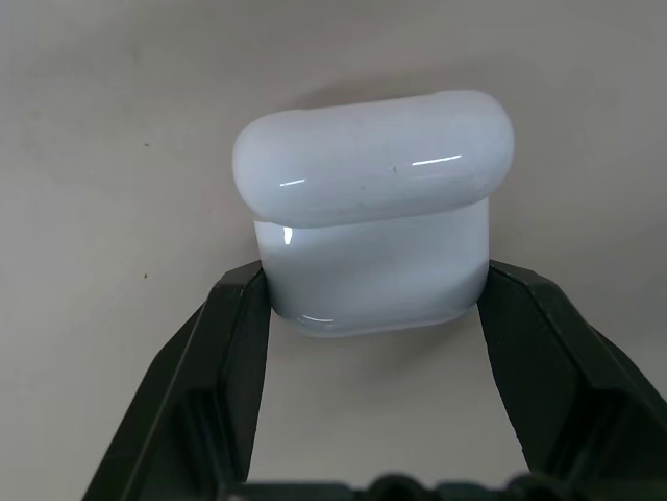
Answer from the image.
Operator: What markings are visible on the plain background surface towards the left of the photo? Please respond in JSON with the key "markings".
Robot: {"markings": "small dark specks"}
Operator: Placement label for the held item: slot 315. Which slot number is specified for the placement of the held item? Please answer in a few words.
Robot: Slot 315
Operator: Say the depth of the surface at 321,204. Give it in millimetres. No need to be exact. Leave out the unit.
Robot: 73
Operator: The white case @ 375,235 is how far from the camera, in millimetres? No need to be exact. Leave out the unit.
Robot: 81
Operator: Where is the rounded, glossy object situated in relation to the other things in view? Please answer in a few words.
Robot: Between the two gripper jaws
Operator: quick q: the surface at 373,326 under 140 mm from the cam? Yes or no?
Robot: Yes.
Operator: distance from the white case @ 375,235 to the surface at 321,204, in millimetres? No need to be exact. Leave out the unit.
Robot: 15
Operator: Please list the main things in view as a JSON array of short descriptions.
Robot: ["white case", "black gripper jaws", "grey surface"]
